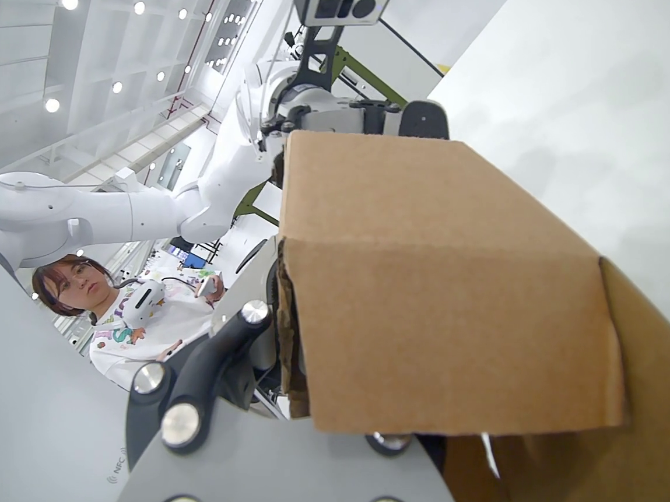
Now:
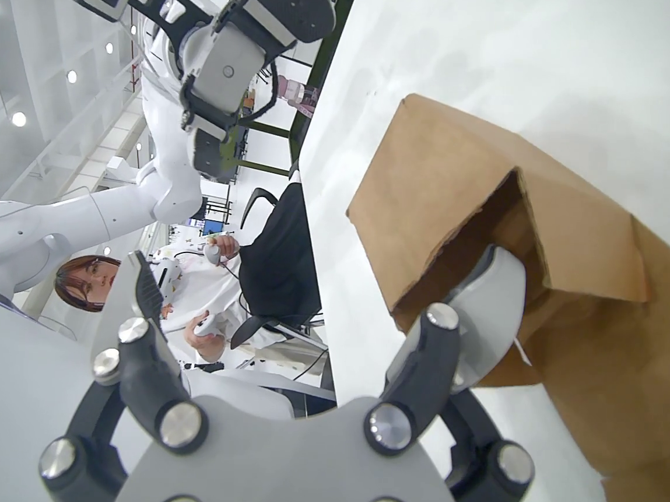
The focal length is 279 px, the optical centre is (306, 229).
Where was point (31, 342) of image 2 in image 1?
[22, 321]
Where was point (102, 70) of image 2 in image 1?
[147, 92]
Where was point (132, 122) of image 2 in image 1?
[155, 143]
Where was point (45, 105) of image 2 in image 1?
[82, 102]
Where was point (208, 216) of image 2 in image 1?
[194, 250]
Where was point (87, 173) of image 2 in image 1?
[94, 174]
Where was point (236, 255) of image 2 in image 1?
[221, 298]
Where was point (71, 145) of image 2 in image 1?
[90, 144]
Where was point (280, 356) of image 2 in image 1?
hidden
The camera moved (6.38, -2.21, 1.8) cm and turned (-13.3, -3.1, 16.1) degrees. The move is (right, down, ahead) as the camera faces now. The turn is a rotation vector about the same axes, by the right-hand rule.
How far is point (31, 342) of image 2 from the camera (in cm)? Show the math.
Match in image 1: (22, 321)
Lens distortion: too large to triangulate
Depth ~ 30.9 cm
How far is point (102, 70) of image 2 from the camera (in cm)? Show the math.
Match in image 1: (147, 92)
Lens distortion: too large to triangulate
Depth ~ 463.2 cm
